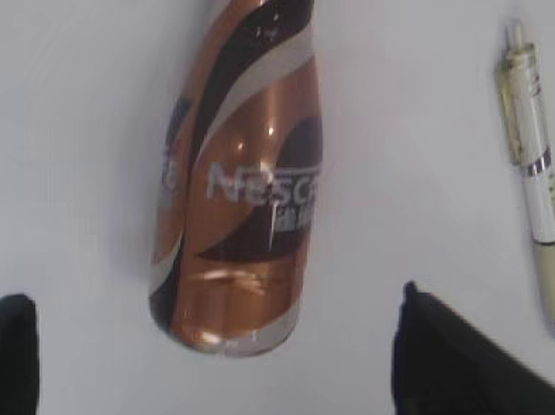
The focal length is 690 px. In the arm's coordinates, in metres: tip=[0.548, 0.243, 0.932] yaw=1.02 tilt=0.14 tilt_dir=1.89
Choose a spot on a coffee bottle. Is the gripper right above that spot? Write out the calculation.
Coffee bottle: pixel (245, 151)
Going straight down, the gripper lands at: (181, 168)
Gap right in the image ~ 0.020 m
Gap up in the image ~ 0.008 m
Image right, in the arm's axes = (cos(yaw), sin(yaw)) = (cos(1.02), sin(1.02)) = (0.523, 0.852)
Image up, in the arm's axes = (-sin(yaw), cos(yaw)) = (-0.852, 0.523)
Move = gap right * image right + gap up * image up = 0.020 * (0.523, 0.852) + 0.008 * (-0.852, 0.523) = (0.004, 0.021) m
New position = tip + move = (0.548, 0.243) + (0.004, 0.021) = (0.552, 0.264) m
Length of the move = sqrt(0.004**2 + 0.021**2) = 0.021 m
Lined up (within 0.02 m)? 0.021 >= 0.02, so no
